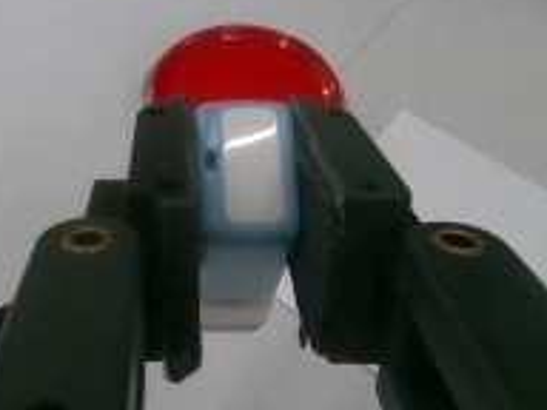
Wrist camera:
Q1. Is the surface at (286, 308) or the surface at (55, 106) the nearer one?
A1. the surface at (286, 308)

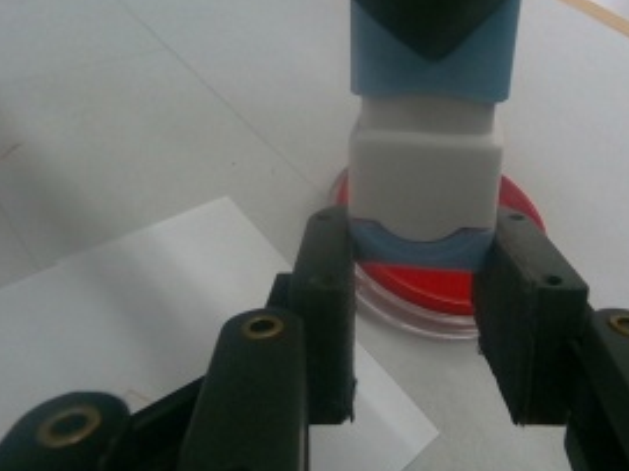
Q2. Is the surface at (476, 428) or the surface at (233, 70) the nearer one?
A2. the surface at (476, 428)

